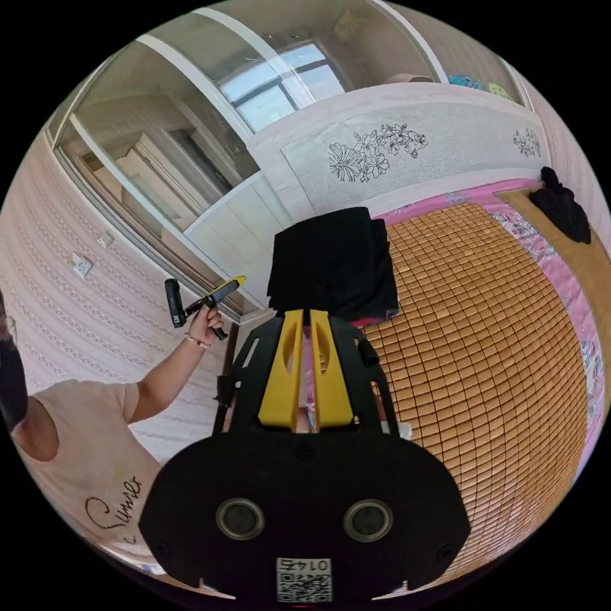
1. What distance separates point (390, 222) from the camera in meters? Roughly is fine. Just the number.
0.70
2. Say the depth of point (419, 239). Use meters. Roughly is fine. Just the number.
0.59
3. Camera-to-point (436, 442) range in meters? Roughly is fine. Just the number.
0.29
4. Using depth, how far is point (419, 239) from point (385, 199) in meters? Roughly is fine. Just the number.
0.29
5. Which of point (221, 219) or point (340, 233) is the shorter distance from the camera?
point (340, 233)
